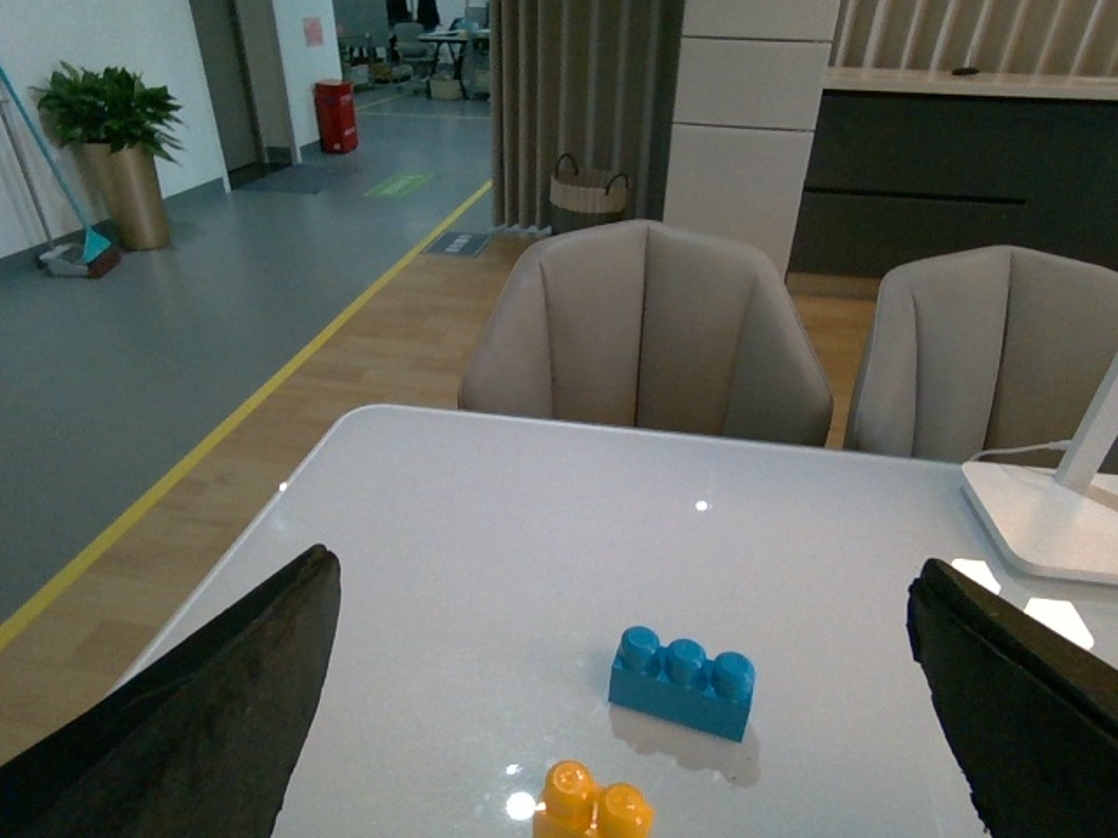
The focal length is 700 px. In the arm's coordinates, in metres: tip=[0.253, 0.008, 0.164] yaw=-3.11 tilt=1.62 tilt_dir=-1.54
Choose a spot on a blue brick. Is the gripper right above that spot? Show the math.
Blue brick: pixel (669, 681)
Spot straight below the gripper: below the picture
Gap right in the picture ≈ 0.071 m
Gap up in the picture ≈ 0.250 m
Picture right, in the arm's axes = (cos(yaw), sin(yaw)) = (cos(-3.11), sin(-3.11)) = (-1.000, -0.032)
Picture up, in the arm's axes = (-sin(yaw), cos(yaw)) = (0.032, -1.000)
Move = gap right × picture right + gap up × picture up = 0.071 × (-1.000, -0.032) + 0.250 × (0.032, -1.000) = (-0.063, -0.252) m
Goal = tip + move = (0.253, 0.008) + (-0.063, -0.252) = (0.190, -0.244) m
Length of the move = √((-0.063)² + (-0.252)²) = 0.260 m
Lined up (within 0.02 m)? 0.260 ≥ 0.02, so no
